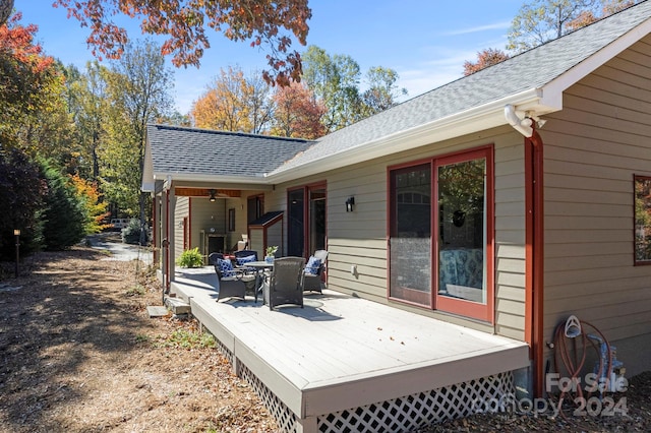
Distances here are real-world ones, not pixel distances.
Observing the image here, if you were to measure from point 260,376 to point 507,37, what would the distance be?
1981 centimetres

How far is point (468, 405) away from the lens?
142 inches

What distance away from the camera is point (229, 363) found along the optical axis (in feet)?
15.5

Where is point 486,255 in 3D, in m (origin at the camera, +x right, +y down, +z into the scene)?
(1.67, 0.41, 4.37)

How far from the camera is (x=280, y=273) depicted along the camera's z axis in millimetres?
5586

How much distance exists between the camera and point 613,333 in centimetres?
451

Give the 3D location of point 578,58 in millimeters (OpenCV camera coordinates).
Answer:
(2404, -1505, 4016)

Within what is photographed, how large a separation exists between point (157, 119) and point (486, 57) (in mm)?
17280

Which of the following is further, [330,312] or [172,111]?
[172,111]

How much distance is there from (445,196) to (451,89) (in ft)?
8.38

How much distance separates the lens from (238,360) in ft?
14.4

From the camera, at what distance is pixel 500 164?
425 cm

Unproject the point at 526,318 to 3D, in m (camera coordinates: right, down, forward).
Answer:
(1.87, 0.95, 3.93)

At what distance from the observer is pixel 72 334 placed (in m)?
5.79

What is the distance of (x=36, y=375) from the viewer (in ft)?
14.5

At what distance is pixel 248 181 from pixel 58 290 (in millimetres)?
4574

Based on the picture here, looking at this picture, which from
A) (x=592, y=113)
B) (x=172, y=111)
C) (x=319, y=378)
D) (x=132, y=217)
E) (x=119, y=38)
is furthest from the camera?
(x=132, y=217)

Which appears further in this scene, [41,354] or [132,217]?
[132,217]

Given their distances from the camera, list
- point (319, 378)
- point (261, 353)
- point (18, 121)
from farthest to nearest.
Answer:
point (18, 121)
point (261, 353)
point (319, 378)

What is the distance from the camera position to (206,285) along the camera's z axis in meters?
8.03

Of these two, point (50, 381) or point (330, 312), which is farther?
point (330, 312)

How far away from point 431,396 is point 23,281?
1018 centimetres

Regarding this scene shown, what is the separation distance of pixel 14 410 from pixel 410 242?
440 centimetres
